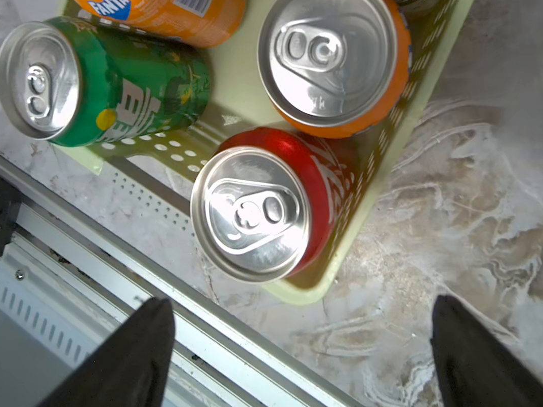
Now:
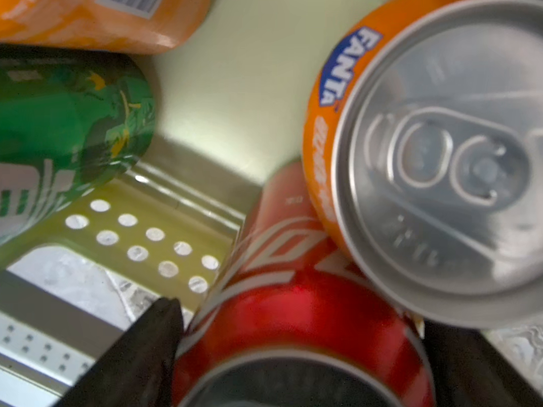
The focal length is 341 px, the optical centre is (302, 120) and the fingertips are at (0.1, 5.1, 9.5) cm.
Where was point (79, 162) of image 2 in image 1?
[163, 98]
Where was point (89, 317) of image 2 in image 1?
[165, 187]
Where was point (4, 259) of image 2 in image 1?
[124, 153]
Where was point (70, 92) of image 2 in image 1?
[161, 59]
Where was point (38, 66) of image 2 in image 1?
[147, 43]
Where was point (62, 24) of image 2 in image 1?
[158, 14]
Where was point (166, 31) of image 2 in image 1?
[213, 27]
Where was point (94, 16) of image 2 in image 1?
[172, 11]
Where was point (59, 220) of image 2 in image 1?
[152, 144]
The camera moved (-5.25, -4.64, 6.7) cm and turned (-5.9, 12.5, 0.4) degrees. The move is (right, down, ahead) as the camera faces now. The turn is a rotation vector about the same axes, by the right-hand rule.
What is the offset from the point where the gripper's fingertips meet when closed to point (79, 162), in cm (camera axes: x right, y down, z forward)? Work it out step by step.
Same point in image 1: (163, 98)
Lens distortion: small
With the camera's turn undone = (163, 98) rotated by (5.9, -12.5, -0.4) degrees = (63, 59)
Disparity in y = 59 - 162 = -103 px
Pixels from centre = 59 - 120 = -61 px
Depth = (focal length × move down - pixels from centre × move ahead) / disparity = (341 × (-4.64) - (-61) × 6.7) / (-103) = (-1582.24 - (-408.7)) / (-103) = -1173.54 / (-103) = 11.4 cm
Right of the camera = (x - centre x) × depth / focal length = (79 - 302) × 11.4 / 341 = -7.5 cm
Down from the camera = (y - centre y) × depth / focal length = (162 - 120) × 11.4 / 341 = 1.4 cm
From the fingertips = (right, down, depth) - fingertips = (-7.5, 1.4, 11.4) - (0.1, 5.1, 9.5) = (-7.6, -3.7, 1.9) cm
If I closed now, would that point be between the fingertips? no
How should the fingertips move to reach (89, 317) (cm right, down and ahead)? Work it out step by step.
Same point in image 1: (165, 187)
Lens distortion: small
With the camera's turn undone = (165, 187) rotated by (5.9, -12.5, -0.4) degrees = (72, 158)
Disparity in y = 158 - 317 = -159 px
Pixels from centre = 158 - 120 = 38 px
Depth = (focal length × move down - pixels from centre × move ahead) / disparity = (341 × (-4.64) - 38 × 6.7) / (-159) = (-1582.24 - 254.6) / (-159) = -1836.84 / (-159) = 11.6 cm
Right of the camera ≈ -7.2 cm
Down from the camera ≈ 6.3 cm
From the fingertips = (right, down, depth) - fingertips = (-7.2, 6.3, 11.6) - (0.1, 5.1, 9.5) = (-7.3, 1.2, 2.1) cm
If I closed now, would that point be between the fingertips? no
